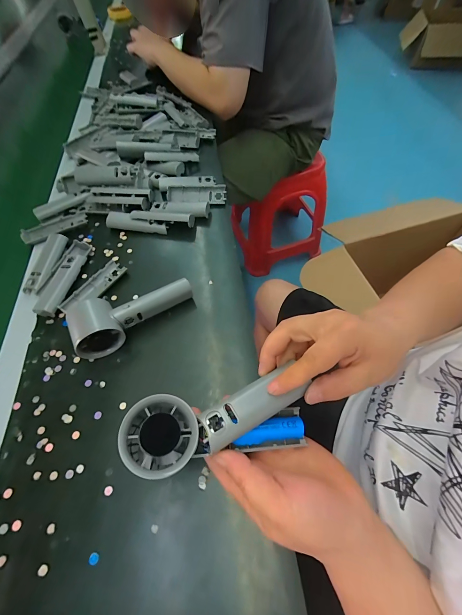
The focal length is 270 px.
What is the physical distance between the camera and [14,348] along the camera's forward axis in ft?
1.206

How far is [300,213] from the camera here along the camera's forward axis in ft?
5.144

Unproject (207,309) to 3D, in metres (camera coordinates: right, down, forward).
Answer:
(-0.034, 0.003, 0.385)

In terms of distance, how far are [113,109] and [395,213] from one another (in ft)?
3.281

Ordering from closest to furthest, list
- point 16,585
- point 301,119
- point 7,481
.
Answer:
point 16,585 < point 7,481 < point 301,119

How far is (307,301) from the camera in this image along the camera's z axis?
62.0cm

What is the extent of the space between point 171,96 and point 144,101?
0.091 metres

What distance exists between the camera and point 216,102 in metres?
0.678

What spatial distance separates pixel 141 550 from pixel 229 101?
840 millimetres

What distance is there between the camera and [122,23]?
1190 millimetres

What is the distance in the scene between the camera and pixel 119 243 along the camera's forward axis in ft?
1.502

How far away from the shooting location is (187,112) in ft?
2.252

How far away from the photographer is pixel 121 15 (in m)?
1.184

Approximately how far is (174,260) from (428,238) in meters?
0.854

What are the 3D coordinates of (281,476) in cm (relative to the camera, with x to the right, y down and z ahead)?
(3.9, 12.8, 20.4)

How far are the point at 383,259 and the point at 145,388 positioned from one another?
2.804 ft

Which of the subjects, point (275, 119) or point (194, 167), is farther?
point (275, 119)

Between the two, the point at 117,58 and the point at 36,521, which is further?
the point at 117,58

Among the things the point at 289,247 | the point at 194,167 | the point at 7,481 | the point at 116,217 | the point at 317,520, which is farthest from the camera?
the point at 289,247

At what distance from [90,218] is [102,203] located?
3.4cm

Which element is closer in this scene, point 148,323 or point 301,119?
point 148,323

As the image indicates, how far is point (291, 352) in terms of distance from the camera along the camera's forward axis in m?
0.260

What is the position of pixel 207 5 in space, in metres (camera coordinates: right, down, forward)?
(-0.050, -0.639, 0.569)
